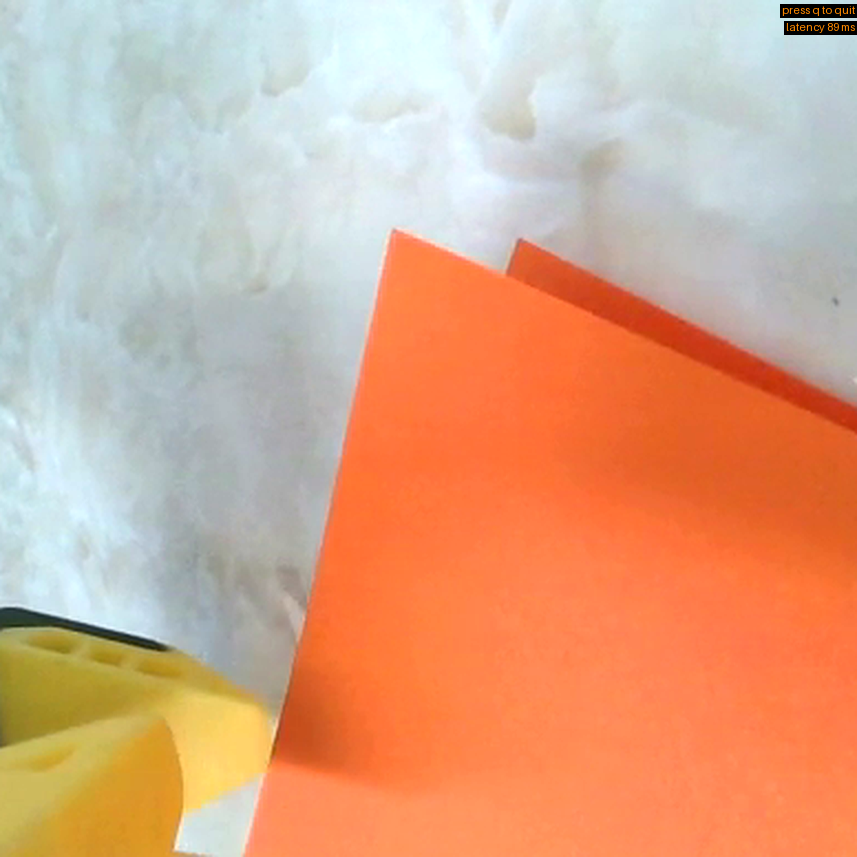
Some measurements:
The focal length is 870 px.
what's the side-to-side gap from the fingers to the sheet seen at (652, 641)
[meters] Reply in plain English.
Something like 0.017 m to the right.
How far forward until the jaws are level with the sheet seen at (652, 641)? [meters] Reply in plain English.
Approximately 0.022 m.
